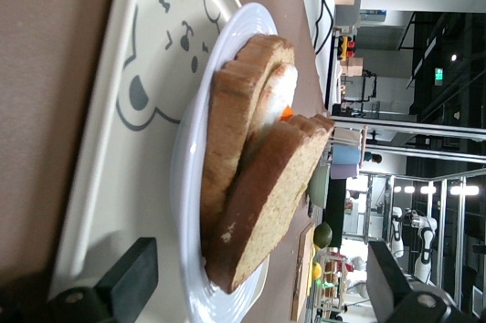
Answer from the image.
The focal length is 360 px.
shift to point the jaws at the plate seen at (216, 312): left: 3.0 centimetres / down: 5.0 centimetres
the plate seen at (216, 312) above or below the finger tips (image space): below
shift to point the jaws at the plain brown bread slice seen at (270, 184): right: 0.3 centimetres / up: 3.0 centimetres
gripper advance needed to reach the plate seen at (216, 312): 3.5 centimetres
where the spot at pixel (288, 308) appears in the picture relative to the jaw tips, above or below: below
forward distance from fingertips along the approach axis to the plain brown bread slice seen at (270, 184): 1.9 centimetres
